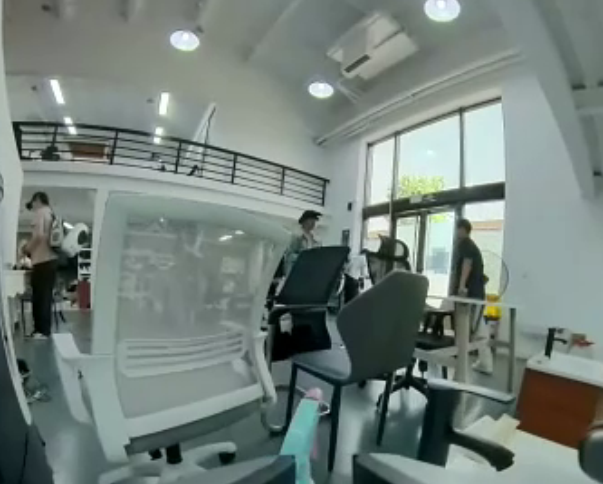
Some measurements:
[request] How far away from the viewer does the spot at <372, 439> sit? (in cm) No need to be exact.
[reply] 104cm
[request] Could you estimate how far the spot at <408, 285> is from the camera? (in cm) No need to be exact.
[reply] 90cm
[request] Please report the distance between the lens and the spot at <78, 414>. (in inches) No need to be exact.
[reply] 20in
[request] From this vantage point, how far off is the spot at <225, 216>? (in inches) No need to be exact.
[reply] 22in
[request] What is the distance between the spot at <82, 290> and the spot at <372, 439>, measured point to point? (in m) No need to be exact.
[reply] 5.69m
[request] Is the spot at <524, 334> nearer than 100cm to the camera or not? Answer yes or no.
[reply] No
